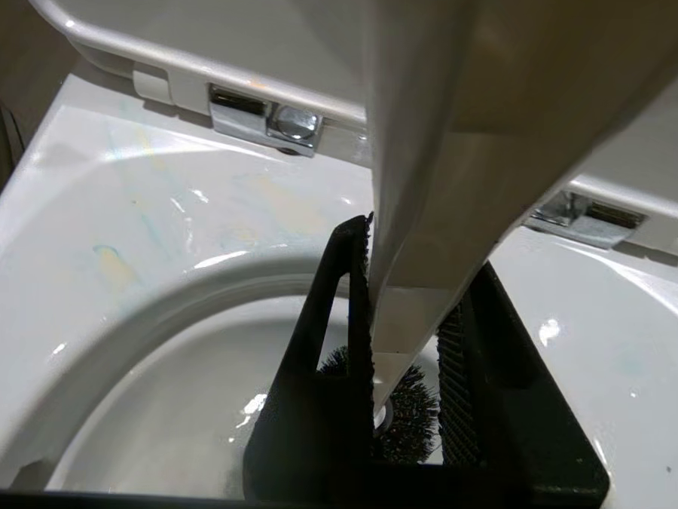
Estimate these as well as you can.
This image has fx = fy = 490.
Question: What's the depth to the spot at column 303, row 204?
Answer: 10.2 in.

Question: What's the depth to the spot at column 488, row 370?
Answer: 3.2 in.

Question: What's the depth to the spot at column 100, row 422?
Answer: 10.7 in.

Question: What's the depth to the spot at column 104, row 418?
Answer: 10.7 in.

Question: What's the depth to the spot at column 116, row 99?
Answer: 10.5 in.

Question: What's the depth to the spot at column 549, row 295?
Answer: 9.9 in.

